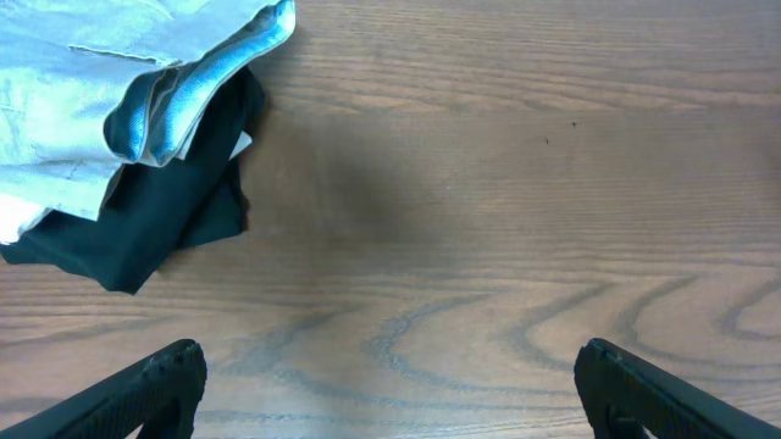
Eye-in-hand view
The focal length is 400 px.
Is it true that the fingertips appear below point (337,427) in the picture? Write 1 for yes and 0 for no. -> 0
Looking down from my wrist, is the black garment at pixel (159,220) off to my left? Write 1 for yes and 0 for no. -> 1
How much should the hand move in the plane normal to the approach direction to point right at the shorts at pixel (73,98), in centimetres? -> left by 13.4 / up by 4.6
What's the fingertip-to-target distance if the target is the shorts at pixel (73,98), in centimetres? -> 17.3
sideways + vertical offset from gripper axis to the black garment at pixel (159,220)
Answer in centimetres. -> left by 15.2 / down by 4.1
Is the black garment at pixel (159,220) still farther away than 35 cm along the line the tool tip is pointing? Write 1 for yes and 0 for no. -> 0
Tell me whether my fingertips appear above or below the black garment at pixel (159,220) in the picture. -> below
